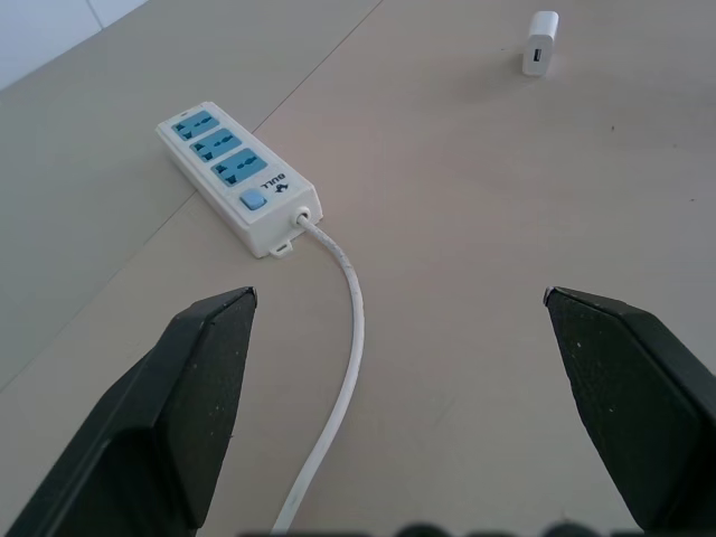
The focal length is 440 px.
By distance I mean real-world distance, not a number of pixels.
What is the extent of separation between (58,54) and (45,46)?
1.7cm

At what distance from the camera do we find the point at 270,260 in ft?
1.013

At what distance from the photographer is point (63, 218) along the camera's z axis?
37.3 cm

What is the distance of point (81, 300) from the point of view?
313 mm

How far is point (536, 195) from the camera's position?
0.305 metres

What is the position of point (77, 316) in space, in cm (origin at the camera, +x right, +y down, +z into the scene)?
(-19.5, 3.0, 30.5)

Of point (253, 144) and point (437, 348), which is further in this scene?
point (253, 144)

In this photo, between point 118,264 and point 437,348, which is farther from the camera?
point 118,264

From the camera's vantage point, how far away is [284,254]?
30.8 centimetres

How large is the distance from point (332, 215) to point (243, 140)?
3.32 inches

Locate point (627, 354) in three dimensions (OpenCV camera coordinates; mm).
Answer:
(44, 13, 71)

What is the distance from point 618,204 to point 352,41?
1.099 feet

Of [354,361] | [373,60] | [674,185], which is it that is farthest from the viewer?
[373,60]

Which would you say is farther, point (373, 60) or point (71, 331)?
point (373, 60)

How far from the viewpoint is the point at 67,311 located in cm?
30.8

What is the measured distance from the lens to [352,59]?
459 mm

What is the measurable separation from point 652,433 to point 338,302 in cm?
21.8

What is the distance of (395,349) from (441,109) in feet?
0.771

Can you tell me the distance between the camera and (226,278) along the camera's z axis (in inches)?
12.05

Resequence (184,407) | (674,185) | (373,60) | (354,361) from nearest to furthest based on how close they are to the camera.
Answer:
(184,407)
(354,361)
(674,185)
(373,60)

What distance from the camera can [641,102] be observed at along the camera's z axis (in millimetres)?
352

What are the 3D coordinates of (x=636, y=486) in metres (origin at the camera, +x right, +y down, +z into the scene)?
(0.045, 0.034, 0.071)

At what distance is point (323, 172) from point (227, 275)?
0.378 ft
